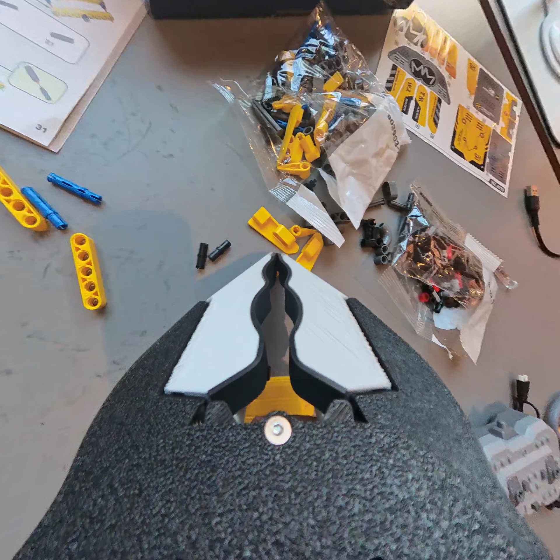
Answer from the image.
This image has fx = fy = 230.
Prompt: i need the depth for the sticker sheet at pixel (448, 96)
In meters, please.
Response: 0.234 meters

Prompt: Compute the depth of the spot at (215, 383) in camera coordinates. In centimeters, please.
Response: 6.5 centimeters

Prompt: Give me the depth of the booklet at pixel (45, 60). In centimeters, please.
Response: 12.5 centimeters

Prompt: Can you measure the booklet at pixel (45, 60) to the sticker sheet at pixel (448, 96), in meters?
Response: 0.319 meters

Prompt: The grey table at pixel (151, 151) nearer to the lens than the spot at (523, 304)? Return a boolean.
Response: true

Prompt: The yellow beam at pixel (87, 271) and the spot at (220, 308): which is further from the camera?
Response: the yellow beam at pixel (87, 271)

